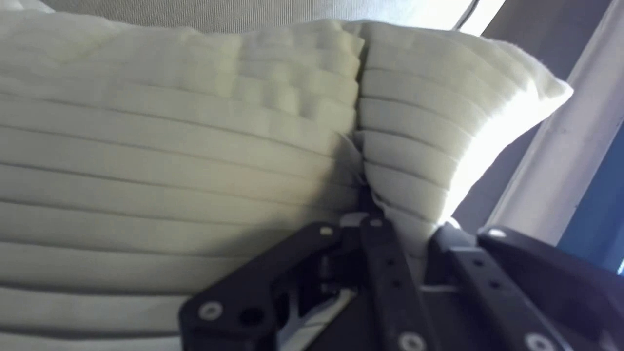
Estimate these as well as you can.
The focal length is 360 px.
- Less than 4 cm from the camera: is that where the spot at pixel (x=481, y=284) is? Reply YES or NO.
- NO
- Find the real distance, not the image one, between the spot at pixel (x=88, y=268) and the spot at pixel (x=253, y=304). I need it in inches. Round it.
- They're about 2 in apart.
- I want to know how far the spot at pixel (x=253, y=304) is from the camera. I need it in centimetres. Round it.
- 9 cm or so.
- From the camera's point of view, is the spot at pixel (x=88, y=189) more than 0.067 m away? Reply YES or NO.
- YES
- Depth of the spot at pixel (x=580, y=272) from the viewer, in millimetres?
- It's roughly 100 mm from the lens.
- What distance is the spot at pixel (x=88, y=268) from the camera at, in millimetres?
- Close to 104 mm.
